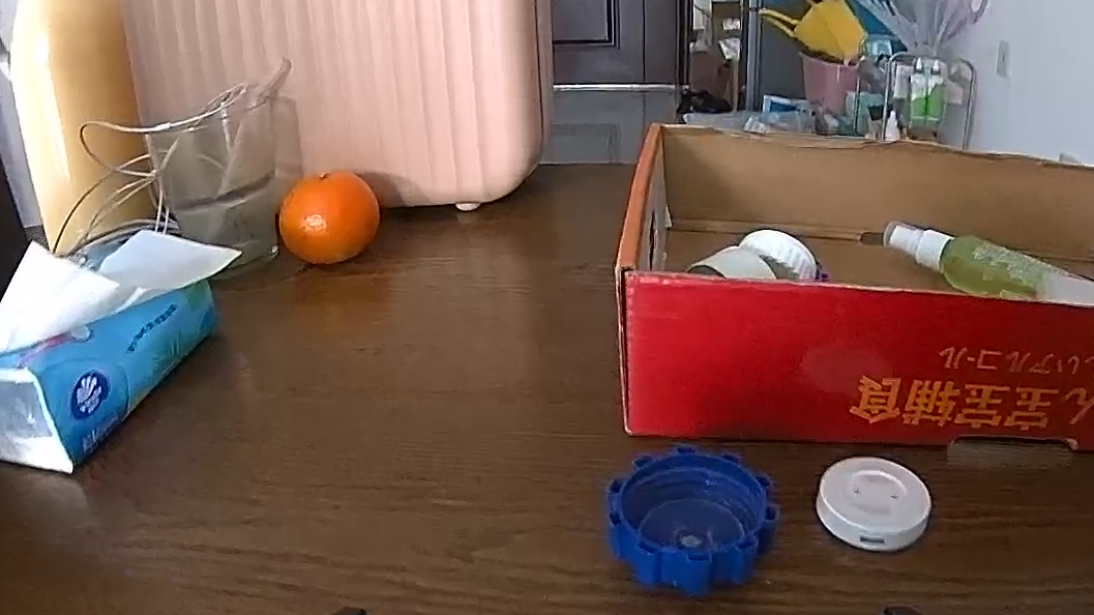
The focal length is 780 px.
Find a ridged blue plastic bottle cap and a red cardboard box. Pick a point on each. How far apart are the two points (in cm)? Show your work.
Ridged blue plastic bottle cap: pixel (691, 521), depth ≈ 25.6 cm
Red cardboard box: pixel (881, 353), depth ≈ 27.2 cm
Difference in the image plane ≈ 9.2 cm
Depth difference = 27.2 − 25.6 = 1.6 cm
Distance = √(difference in the image plane² + depth difference²) = √(9.2² + 1.6²) = 9.3 cm
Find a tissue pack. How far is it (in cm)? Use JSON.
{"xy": [41, 404], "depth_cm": 26.6}
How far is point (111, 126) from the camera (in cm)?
46.4
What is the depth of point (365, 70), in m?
0.453
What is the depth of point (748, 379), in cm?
28.5
